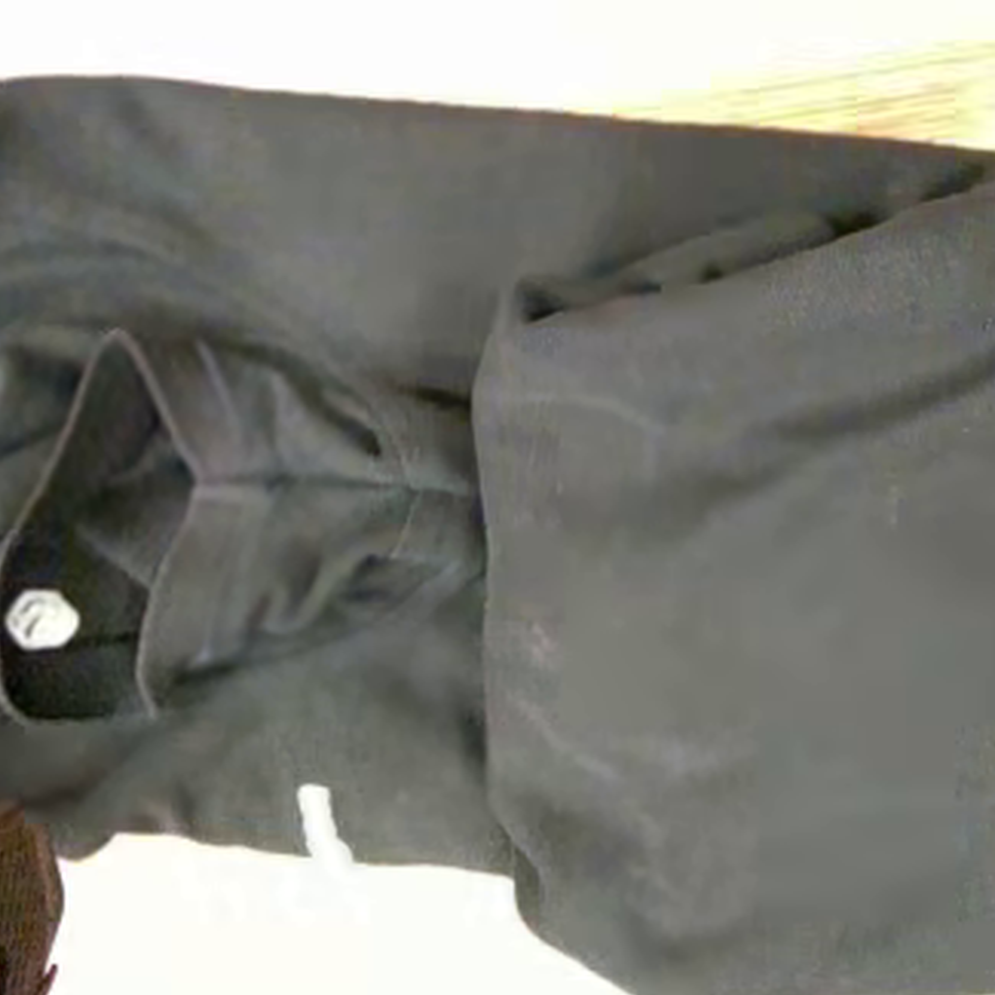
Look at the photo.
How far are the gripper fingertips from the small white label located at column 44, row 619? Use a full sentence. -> The small white label located at column 44, row 619 sits 235 mm from the gripper's fingertips.
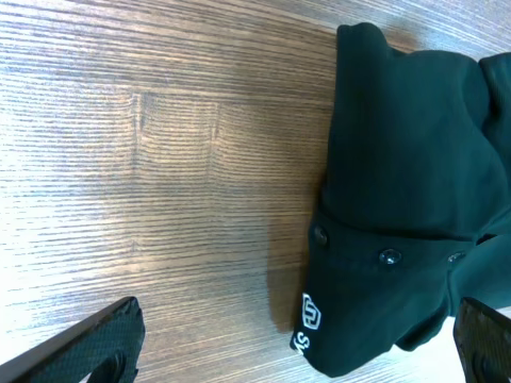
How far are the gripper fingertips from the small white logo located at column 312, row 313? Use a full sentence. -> The small white logo located at column 312, row 313 sits 134 mm from the gripper's fingertips.
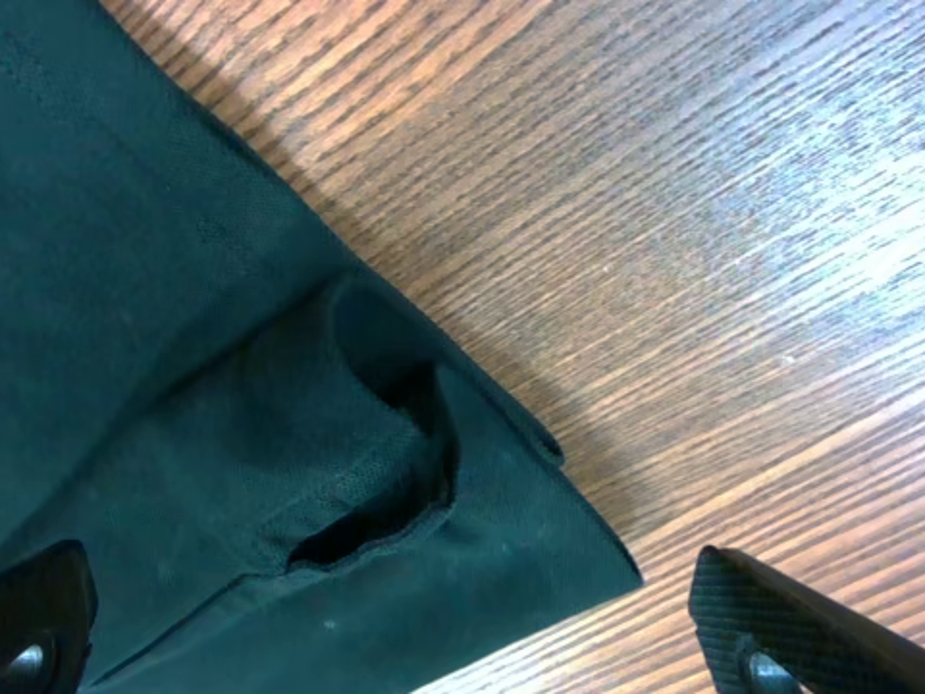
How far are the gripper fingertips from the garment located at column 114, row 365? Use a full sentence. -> The garment located at column 114, row 365 sits 88 mm from the gripper's fingertips.
